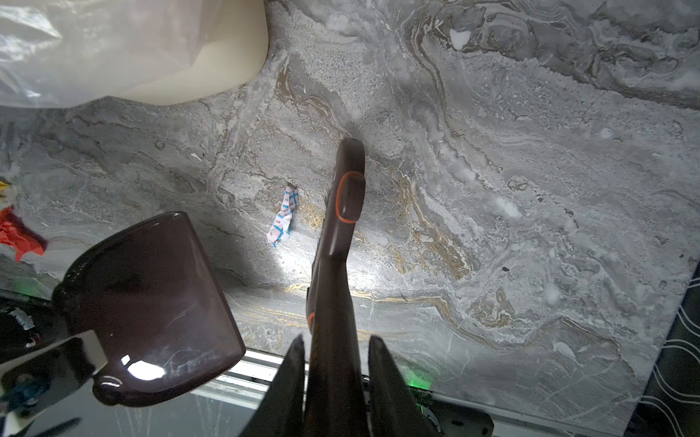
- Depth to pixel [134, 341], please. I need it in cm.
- I'd say 25.4 centimetres.
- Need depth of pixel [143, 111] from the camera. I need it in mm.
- Pixel [143, 111] sits about 311 millimetres away.
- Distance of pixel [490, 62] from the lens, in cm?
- Pixel [490, 62] sits about 25.6 centimetres away.
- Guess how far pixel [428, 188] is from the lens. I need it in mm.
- It's about 284 millimetres away.
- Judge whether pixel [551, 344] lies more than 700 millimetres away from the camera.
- no
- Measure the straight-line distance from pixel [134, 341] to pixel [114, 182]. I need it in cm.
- Close to 20.3 centimetres.
